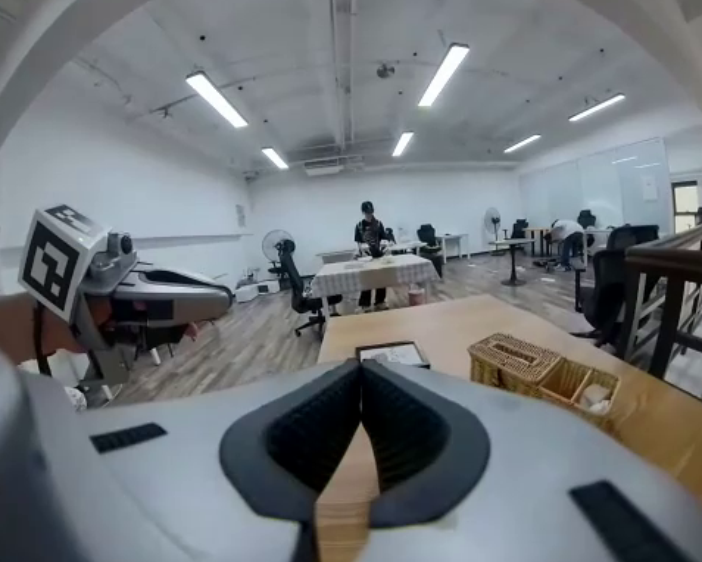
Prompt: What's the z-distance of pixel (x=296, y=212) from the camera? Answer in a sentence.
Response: From where the picture was taken, pixel (x=296, y=212) is about 19.4 feet away.

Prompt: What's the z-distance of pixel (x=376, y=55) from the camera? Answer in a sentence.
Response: From where the picture was taken, pixel (x=376, y=55) is about 7.4 feet away.

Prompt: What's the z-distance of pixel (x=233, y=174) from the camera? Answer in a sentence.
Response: From where the picture was taken, pixel (x=233, y=174) is about 16.5 feet away.

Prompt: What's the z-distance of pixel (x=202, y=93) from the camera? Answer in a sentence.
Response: From where the picture was taken, pixel (x=202, y=93) is about 5.5 feet away.

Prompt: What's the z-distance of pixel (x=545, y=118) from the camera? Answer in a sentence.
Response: From where the picture was taken, pixel (x=545, y=118) is about 11.8 feet away.

